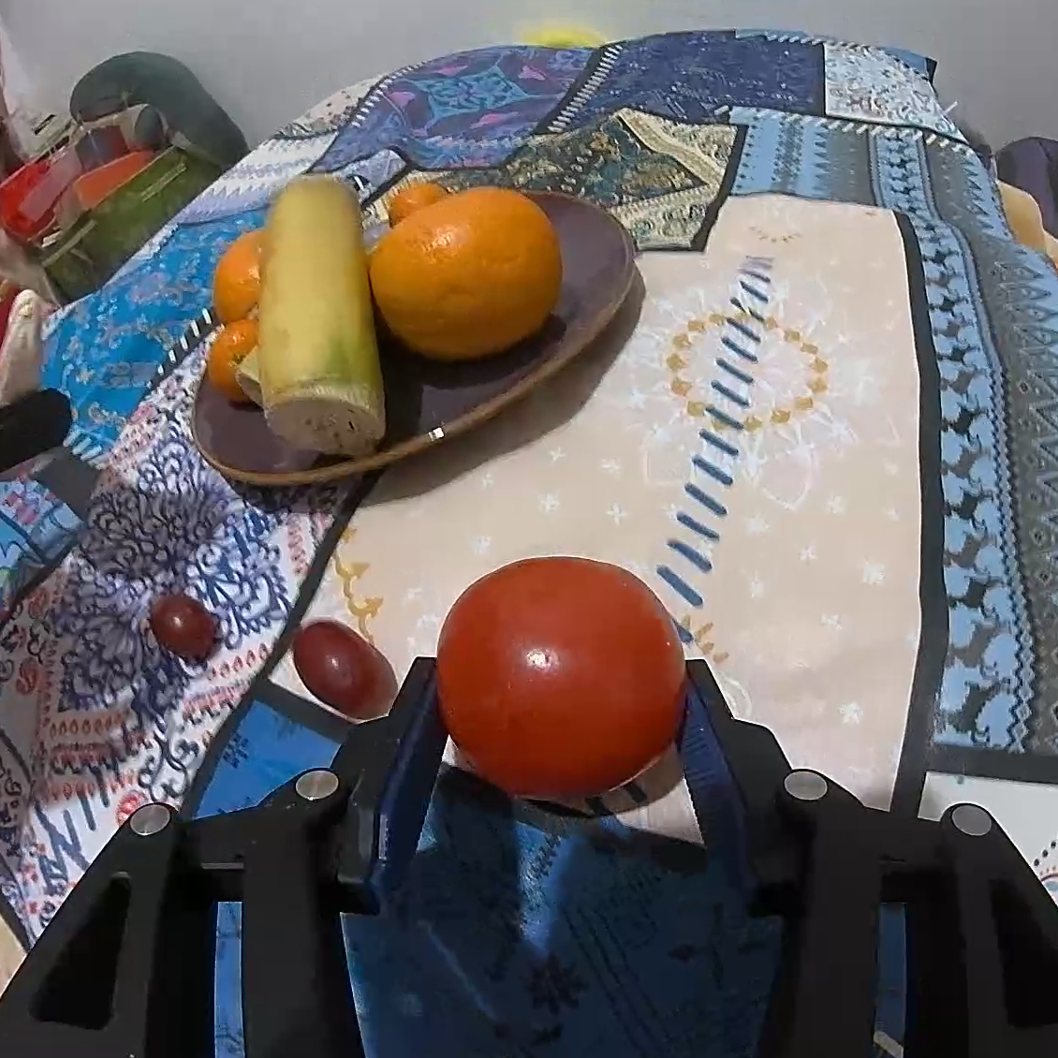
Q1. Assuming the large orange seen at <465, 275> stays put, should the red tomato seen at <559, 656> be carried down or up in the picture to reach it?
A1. Up

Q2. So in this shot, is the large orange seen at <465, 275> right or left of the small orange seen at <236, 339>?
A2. Right

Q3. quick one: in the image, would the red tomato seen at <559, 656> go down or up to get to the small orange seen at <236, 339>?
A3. Up

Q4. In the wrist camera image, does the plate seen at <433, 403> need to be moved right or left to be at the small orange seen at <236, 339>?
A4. Left

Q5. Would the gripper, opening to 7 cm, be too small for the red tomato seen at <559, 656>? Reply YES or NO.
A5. NO

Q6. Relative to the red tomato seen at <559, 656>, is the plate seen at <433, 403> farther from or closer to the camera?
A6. Farther

